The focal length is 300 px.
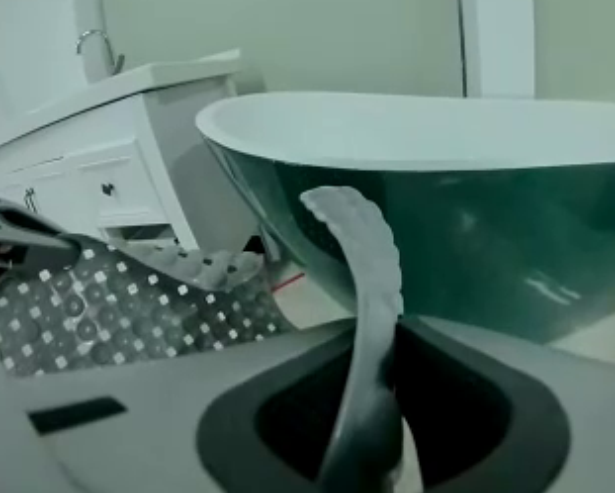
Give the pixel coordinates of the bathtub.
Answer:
(503, 200)

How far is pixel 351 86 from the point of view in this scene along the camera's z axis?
1039mm

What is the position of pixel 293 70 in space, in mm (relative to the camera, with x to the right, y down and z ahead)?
(-82, -671, 1052)

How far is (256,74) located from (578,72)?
4.425 ft

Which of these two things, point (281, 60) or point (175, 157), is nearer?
point (175, 157)

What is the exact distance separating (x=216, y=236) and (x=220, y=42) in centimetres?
78.6

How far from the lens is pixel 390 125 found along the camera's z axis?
854 millimetres

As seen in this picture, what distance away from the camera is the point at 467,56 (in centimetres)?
83.9

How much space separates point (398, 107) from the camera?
0.832 m

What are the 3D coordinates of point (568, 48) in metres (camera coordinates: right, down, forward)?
(0.989, -0.729, 0.697)

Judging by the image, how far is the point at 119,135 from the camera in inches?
25.52

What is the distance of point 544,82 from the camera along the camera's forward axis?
0.807 m

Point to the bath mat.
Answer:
(143, 305)

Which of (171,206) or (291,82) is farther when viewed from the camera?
(291,82)

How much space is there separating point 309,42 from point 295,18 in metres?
0.107

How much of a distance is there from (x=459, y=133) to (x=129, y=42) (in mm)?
1460

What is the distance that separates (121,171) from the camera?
0.685 metres

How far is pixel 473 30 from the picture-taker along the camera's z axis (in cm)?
72.8

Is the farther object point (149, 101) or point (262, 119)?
point (262, 119)
